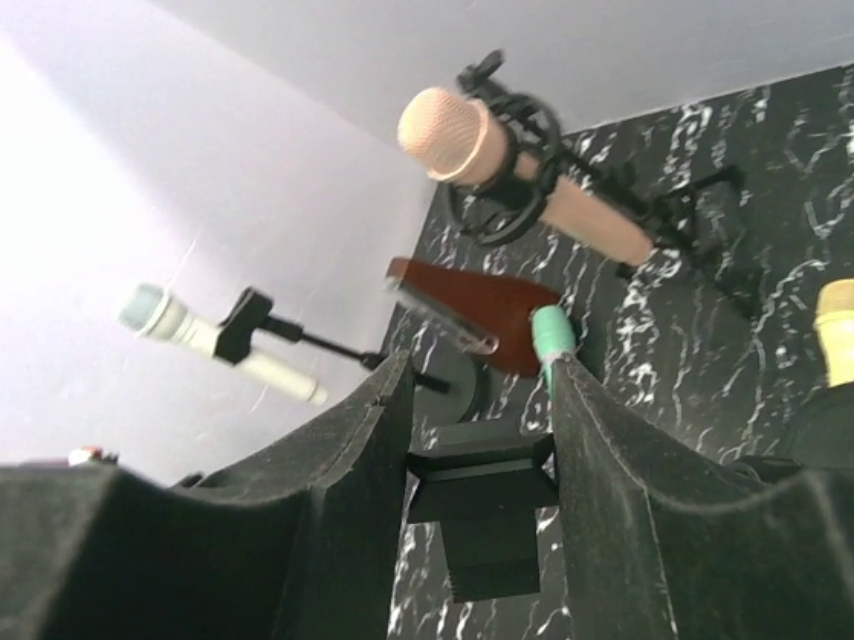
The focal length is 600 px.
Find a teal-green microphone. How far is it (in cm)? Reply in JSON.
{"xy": [552, 326], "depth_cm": 66.2}
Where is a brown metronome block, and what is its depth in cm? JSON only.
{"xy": [483, 310], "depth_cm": 66.6}
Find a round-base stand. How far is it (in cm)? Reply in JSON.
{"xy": [449, 364], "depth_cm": 84.0}
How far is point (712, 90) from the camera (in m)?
0.660
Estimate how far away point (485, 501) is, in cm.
13.7
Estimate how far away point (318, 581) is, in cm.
6.2
